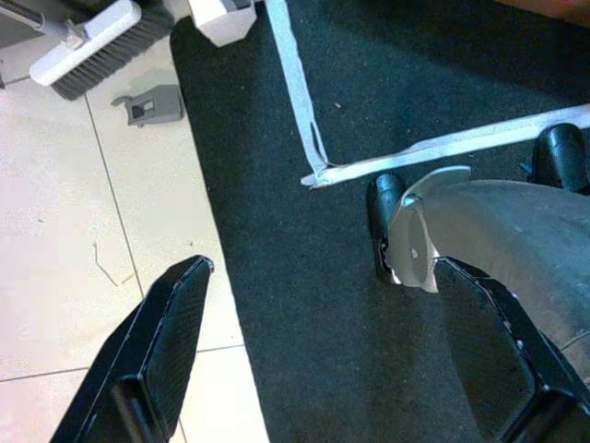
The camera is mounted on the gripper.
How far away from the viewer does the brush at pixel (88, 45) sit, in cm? Looks like 57.5 centimeters.
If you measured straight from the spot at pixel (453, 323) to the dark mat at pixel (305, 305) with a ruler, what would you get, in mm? It's about 598 millimeters.
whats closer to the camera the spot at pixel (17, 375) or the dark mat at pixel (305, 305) The dark mat at pixel (305, 305) sits closer.
